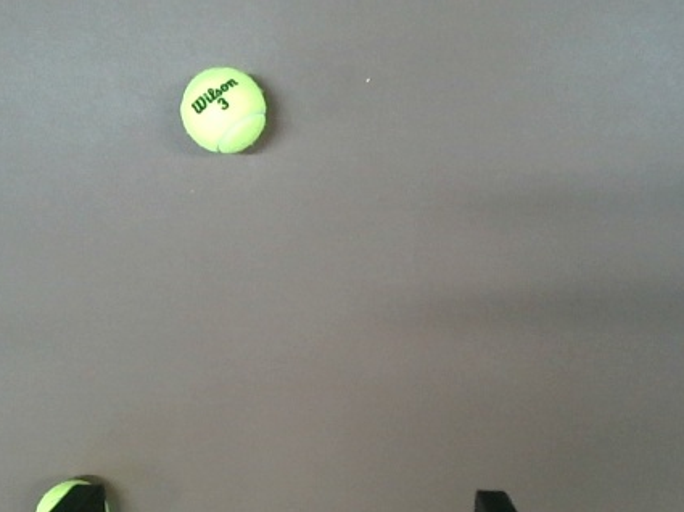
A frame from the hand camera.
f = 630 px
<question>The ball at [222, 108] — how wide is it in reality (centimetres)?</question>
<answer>Roughly 6.6 centimetres.</answer>
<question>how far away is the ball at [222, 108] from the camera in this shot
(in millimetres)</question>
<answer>The camera is 485 millimetres from the ball at [222, 108].</answer>
